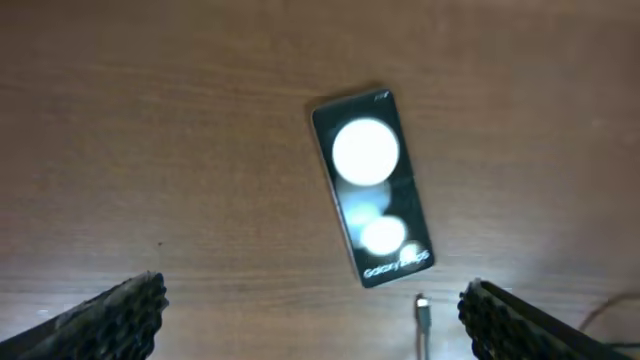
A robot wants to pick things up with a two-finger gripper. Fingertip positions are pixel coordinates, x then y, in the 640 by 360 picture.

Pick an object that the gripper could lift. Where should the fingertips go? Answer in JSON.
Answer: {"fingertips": [[324, 205], [422, 174]]}

